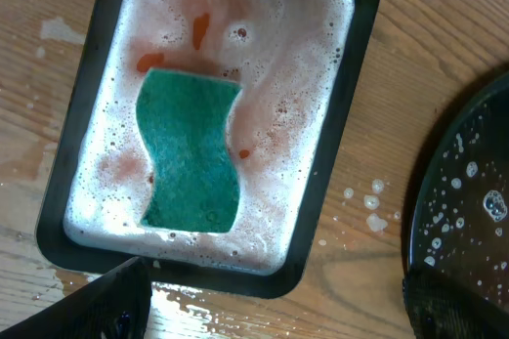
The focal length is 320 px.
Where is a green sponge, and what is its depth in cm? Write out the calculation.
Location: (190, 148)
Opposite edges: (187, 230), (188, 73)
Span in pixels = √((188 - 187)² + (230 - 73)²) = 157 px
Actual span ≈ 11.2 cm
Depth = focal length × actual span / span in pixels = 320 × 11.2 / 157 = 22.8 cm
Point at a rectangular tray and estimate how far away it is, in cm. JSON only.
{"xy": [325, 172], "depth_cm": 26.4}
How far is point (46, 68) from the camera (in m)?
0.224
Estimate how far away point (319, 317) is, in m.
0.302
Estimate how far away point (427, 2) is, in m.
0.298
